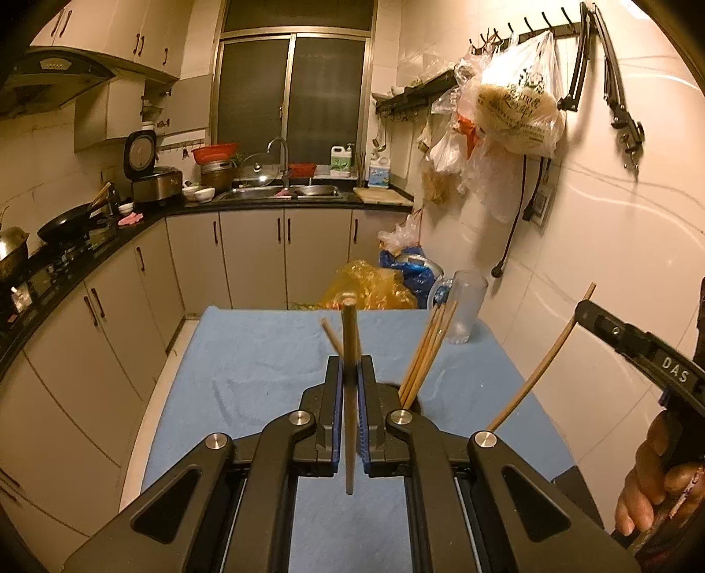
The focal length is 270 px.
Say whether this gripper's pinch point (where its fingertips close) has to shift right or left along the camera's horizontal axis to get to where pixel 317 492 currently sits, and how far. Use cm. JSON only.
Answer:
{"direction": "left", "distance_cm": 4.3}

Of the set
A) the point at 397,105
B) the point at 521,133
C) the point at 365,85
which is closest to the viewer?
the point at 521,133

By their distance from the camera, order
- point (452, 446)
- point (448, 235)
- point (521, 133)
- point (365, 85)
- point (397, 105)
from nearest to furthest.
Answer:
point (452, 446)
point (521, 133)
point (448, 235)
point (397, 105)
point (365, 85)

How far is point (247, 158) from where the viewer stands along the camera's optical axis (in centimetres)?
169.2

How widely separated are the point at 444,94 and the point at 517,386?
0.944 metres

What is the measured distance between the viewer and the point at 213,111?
4.702 feet

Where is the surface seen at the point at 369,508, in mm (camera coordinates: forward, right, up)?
(273, 25, -282)

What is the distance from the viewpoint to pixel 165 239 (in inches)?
50.68

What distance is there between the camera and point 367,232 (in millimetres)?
1507

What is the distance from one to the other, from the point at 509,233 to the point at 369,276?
0.466 m

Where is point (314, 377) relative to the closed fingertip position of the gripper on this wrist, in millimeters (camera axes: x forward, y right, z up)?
(342, -65, -117)

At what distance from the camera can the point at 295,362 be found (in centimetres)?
50.0

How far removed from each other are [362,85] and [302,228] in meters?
1.224

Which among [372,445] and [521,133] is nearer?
[372,445]

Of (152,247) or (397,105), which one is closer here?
(152,247)

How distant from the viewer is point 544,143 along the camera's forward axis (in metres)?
0.425

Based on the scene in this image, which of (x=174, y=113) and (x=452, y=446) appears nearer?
(x=452, y=446)

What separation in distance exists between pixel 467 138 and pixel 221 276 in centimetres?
146.7

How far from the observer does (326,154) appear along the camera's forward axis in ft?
5.984

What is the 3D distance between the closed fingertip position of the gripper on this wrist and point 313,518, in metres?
0.284

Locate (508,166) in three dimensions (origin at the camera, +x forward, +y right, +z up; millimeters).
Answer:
(596, 437, 351)

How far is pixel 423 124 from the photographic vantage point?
46.04 inches

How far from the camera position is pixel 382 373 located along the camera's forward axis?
1.629ft

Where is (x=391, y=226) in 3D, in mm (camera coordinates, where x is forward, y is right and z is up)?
(1496, 234, 382)

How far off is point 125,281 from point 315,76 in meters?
1.792

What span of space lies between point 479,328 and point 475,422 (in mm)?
302

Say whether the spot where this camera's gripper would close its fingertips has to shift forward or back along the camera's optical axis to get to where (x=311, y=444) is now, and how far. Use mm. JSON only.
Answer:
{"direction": "back", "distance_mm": 60}
